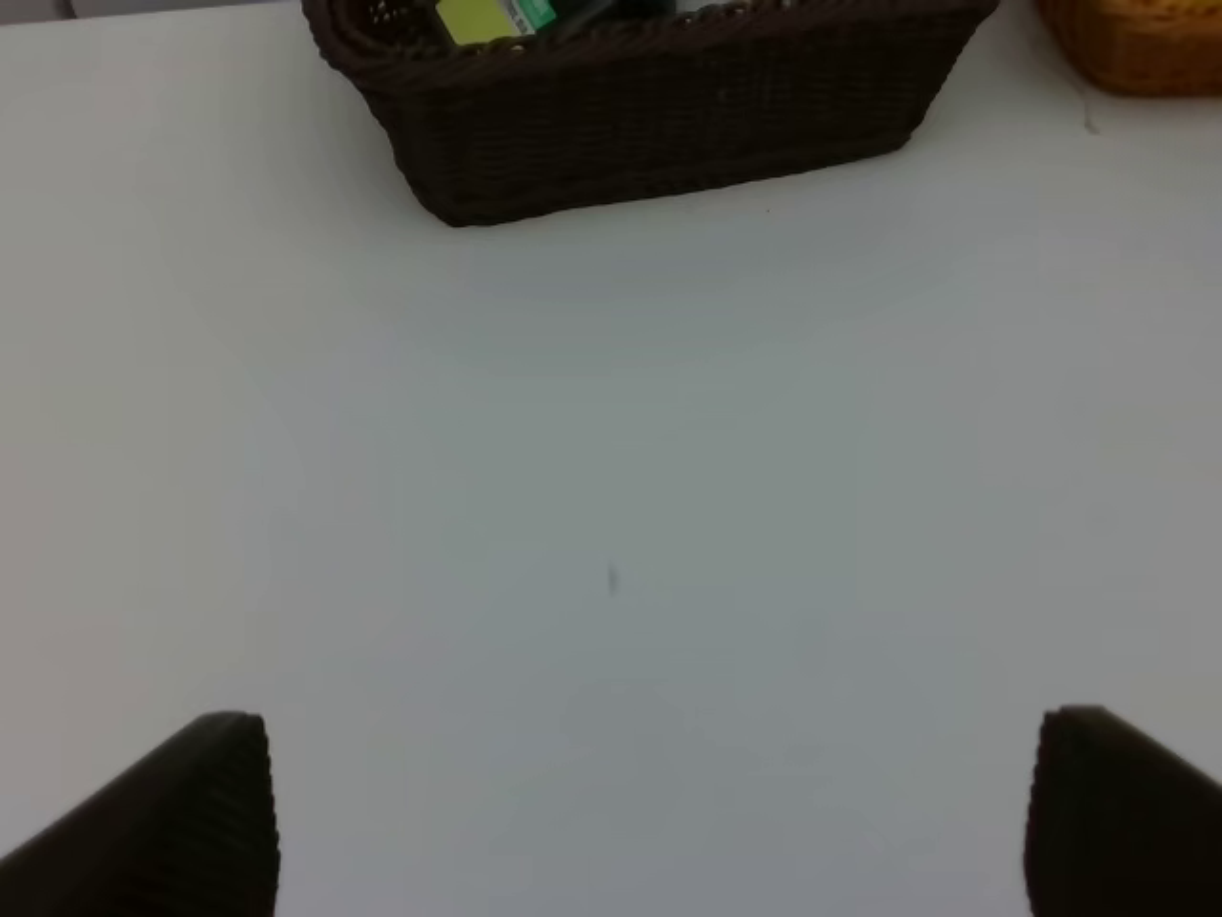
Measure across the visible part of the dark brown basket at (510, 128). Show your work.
Real span: about 24.8 cm
Edges: (373, 112), (925, 112)
Span in pixels = 925 - 373 = 552 px
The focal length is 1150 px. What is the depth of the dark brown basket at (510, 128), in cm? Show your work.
Depth = focal length * real span / span in pixels = 1150 * 24.8 / 552 = 51.7 cm
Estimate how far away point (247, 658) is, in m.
0.402
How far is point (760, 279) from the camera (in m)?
0.513
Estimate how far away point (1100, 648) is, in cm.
40.4
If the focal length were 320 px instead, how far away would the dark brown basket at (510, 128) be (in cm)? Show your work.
Depth = focal length * real span / span in pixels = 320 * 24.8 / 552 = 14.4 cm
